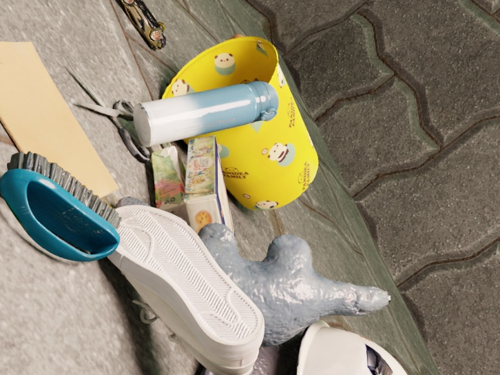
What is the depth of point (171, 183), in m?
0.89
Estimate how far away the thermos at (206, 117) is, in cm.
93.8
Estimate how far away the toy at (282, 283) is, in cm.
75.4
